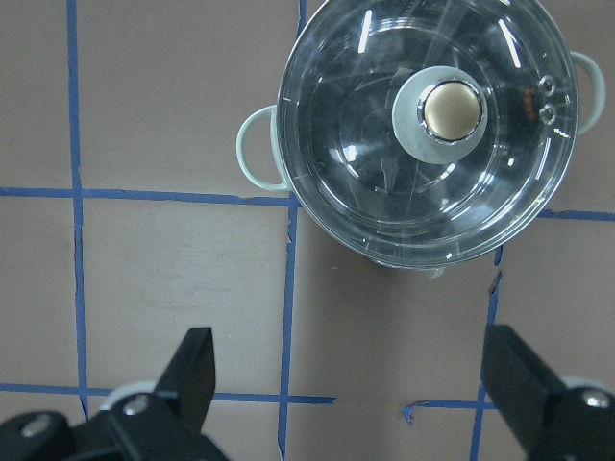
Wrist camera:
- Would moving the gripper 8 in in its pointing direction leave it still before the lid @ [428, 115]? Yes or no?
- no
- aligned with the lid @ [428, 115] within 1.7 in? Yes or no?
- no
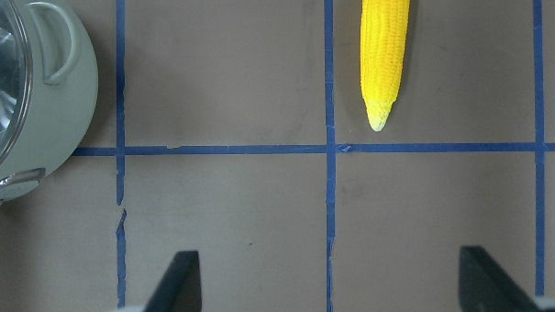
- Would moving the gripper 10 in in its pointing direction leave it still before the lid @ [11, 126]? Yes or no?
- no
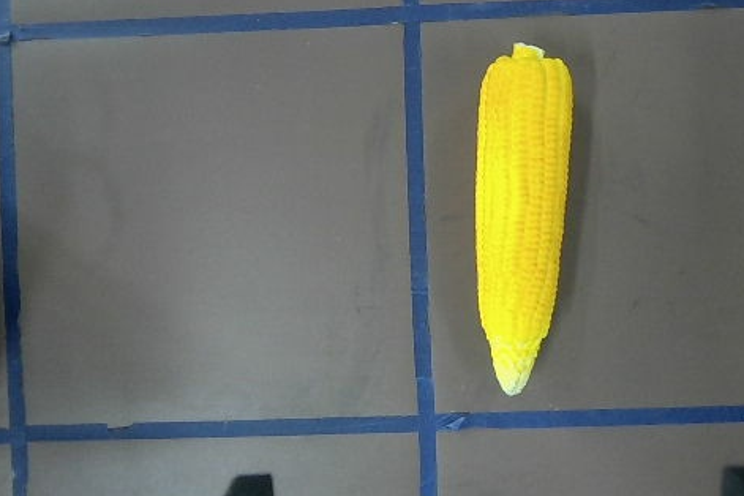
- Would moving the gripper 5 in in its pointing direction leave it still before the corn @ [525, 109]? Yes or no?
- yes
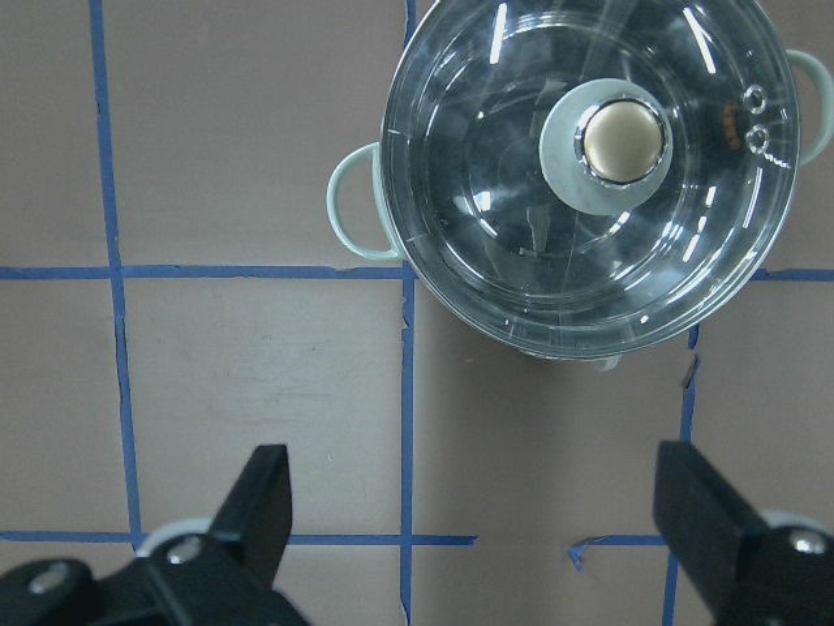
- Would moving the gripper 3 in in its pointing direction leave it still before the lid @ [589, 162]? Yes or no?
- yes
